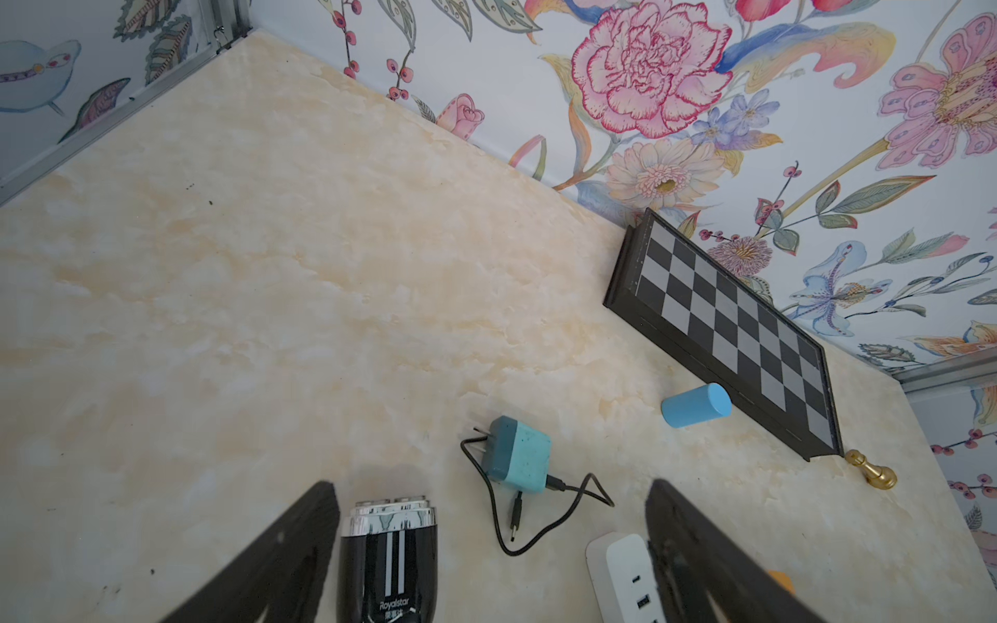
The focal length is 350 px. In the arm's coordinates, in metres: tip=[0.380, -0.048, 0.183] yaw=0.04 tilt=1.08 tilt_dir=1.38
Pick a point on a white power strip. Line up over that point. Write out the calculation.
White power strip: at (620, 570)
Going straight down, the gripper lands at: (398, 522)
Offset right in the picture ~ 0.165 m
Offset up in the picture ~ -0.027 m
Picture right, in the arm's axes = (cos(yaw), sin(yaw)) = (cos(0.04), sin(0.04)) = (0.999, 0.040)
Picture up, in the arm's axes = (-sin(yaw), cos(yaw)) = (-0.040, 0.999)
Move = offset right * picture right + offset up * picture up = 0.165 * (0.999, 0.040) + (-0.027) * (-0.040, 0.999) = (0.166, -0.020) m
Goal = tip + move = (0.380, -0.048) + (0.166, -0.020) = (0.546, -0.068) m
Length of the move = sqrt(0.166**2 + (-0.020)**2) = 0.167 m
Already lined up (within 0.02 m)? 0.167 >= 0.02, so no
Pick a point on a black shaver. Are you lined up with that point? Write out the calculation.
Black shaver: at (386, 561)
Going straight down, the gripper lands at: (398, 522)
Offset right in the picture ~ -0.004 m
Offset up in the picture ~ -0.018 m
Picture right, in the arm's axes = (cos(yaw), sin(yaw)) = (cos(0.04), sin(0.04)) = (0.999, 0.040)
Picture up, in the arm's axes = (-sin(yaw), cos(yaw)) = (-0.040, 0.999)
Move = offset right * picture right + offset up * picture up = -0.004 * (0.999, 0.040) + (-0.018) * (-0.040, 0.999) = (-0.003, -0.018) m
Goal = tip + move = (0.380, -0.048) + (-0.003, -0.018) = (0.377, -0.066) m
Length of the move = sqrt((-0.003)**2 + (-0.018)**2) = 0.018 m
Lined up (within 0.02 m)? 0.018 < 0.02, so yes
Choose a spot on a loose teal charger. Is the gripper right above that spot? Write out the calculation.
Loose teal charger: at (517, 455)
Going straight down, the gripper lands at: (398, 522)
Offset right in the picture ~ 0.082 m
Offset up in the picture ~ 0.041 m
Picture right, in the arm's axes = (cos(yaw), sin(yaw)) = (cos(0.04), sin(0.04)) = (0.999, 0.040)
Picture up, in the arm's axes = (-sin(yaw), cos(yaw)) = (-0.040, 0.999)
Move = offset right * picture right + offset up * picture up = 0.082 * (0.999, 0.040) + 0.041 * (-0.040, 0.999) = (0.080, 0.044) m
Goal = tip + move = (0.380, -0.048) + (0.080, 0.044) = (0.460, -0.004) m
Length of the move = sqrt(0.080**2 + 0.044**2) = 0.091 m
Lined up (within 0.02 m)? 0.091 >= 0.02, so no
